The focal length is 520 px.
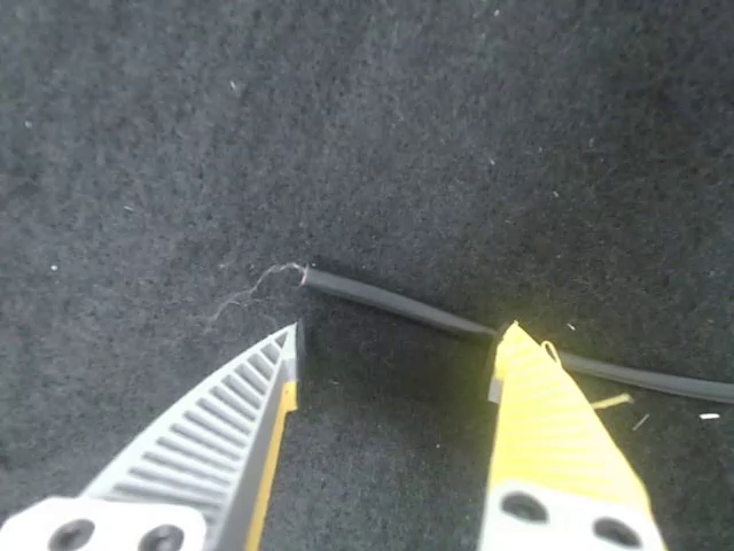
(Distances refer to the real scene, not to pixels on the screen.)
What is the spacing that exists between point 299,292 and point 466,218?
0.041 meters

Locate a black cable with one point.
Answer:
(390,302)

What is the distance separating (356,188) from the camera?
0.370 feet

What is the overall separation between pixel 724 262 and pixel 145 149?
0.132 metres

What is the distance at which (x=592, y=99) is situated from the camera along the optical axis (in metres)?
0.109

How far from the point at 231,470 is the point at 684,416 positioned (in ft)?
0.378

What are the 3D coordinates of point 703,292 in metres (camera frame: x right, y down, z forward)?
(0.082, 0.006, 0.123)

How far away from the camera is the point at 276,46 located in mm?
104

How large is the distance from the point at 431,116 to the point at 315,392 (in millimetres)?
69

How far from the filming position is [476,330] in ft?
0.402

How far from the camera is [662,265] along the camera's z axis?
0.121 m

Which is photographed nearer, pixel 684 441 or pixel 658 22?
pixel 658 22

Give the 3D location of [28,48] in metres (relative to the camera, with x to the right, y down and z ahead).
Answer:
(-0.064, -0.043, 0.103)

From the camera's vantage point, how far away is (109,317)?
0.120 metres

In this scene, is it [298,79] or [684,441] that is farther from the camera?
[684,441]

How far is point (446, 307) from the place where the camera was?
121 millimetres

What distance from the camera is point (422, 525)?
5.44 inches
